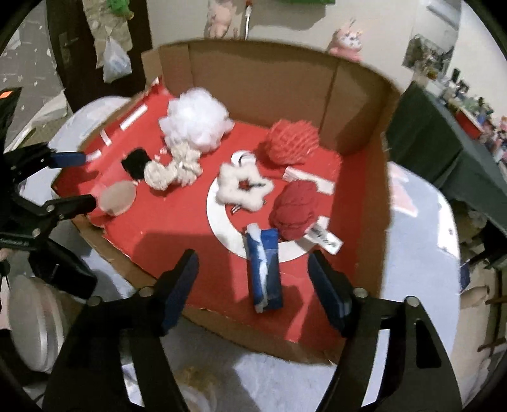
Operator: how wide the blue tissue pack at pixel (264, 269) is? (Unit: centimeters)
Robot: 2.6 cm
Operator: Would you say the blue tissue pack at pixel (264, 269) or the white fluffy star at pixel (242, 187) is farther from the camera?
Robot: the white fluffy star
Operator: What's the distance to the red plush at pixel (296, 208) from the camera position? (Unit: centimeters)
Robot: 17.5 cm
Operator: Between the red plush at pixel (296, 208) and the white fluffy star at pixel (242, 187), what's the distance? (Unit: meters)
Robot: 0.069 m
